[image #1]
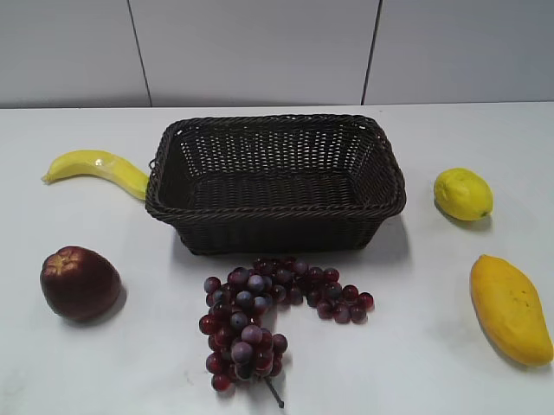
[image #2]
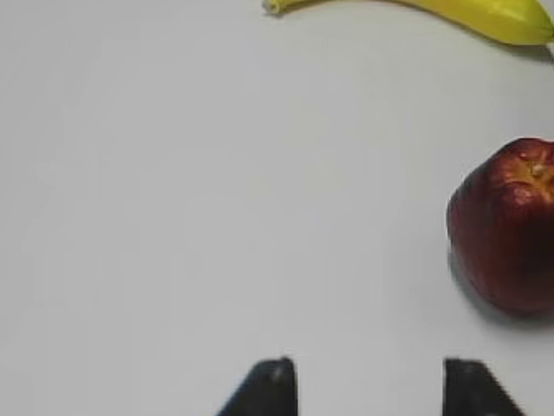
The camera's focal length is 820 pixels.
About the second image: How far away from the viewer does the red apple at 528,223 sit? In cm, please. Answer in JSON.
{"value_cm": 32.5}

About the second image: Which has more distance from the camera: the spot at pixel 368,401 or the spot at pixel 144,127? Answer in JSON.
{"value": "spot at pixel 144,127"}

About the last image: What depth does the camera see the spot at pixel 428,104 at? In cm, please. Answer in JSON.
{"value_cm": 46.4}

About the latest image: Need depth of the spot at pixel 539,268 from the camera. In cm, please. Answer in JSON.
{"value_cm": 33.2}

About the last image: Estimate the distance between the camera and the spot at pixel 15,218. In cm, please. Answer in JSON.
{"value_cm": 44.1}

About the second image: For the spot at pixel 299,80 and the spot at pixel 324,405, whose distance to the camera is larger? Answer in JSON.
{"value": "spot at pixel 299,80"}

